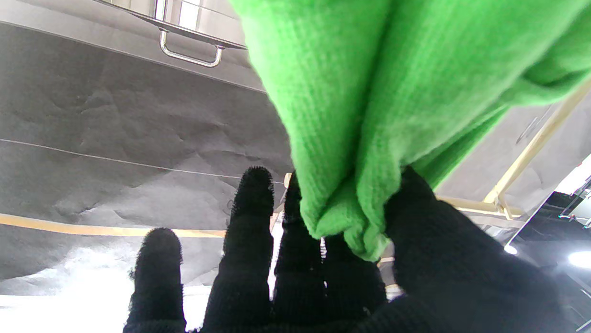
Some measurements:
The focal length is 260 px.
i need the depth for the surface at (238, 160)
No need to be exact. 20 in.
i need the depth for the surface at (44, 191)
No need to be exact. 17 in.
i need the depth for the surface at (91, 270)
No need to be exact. 20 in.
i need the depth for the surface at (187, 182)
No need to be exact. 19 in.
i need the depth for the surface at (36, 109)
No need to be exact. 15 in.
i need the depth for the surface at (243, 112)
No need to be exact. 18 in.
